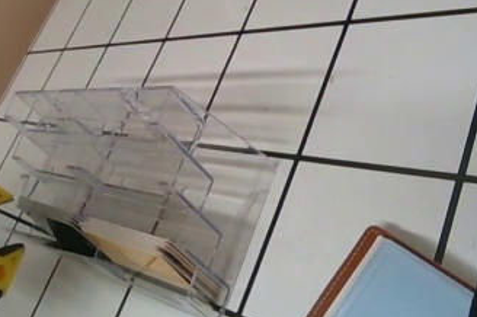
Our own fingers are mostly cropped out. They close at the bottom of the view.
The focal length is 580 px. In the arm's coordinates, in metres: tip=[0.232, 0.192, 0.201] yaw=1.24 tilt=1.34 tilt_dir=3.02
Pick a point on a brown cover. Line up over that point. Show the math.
Brown cover: pixel (374, 231)
Going straight down, the gripper lands: below the picture
Offset right in the picture ≈ -0.034 m
Offset up in the picture ≈ 0.114 m
Picture right, in the arm's axes = (cos(yaw), sin(yaw)) = (cos(1.24), sin(1.24)) = (0.325, 0.946)
Picture up, in the arm's axes = (-sin(yaw), cos(yaw)) = (-0.946, 0.325)
Move = offset right × picture right + offset up × picture up = -0.034 × (0.325, 0.946) + 0.114 × (-0.946, 0.325) = (-0.119, 0.005) m
New position = tip + move = (0.232, 0.192) + (-0.119, 0.005) = (0.113, 0.197) m
Length of the move = √((-0.119)² + 0.005²) = 0.119 m
Lined up to begin with (within 0.02 m)? 0.119 ≥ 0.02, so no
